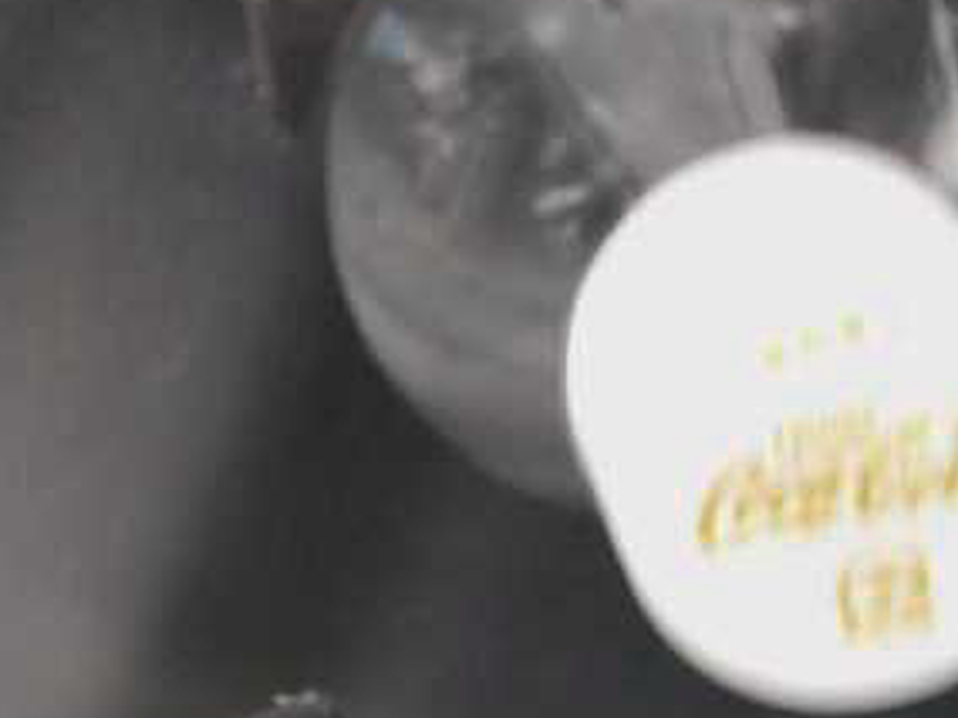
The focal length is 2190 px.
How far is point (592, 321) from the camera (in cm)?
15.6
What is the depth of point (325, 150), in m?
0.325
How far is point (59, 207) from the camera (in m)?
0.324
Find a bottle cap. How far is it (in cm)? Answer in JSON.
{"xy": [828, 426], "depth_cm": 14.4}
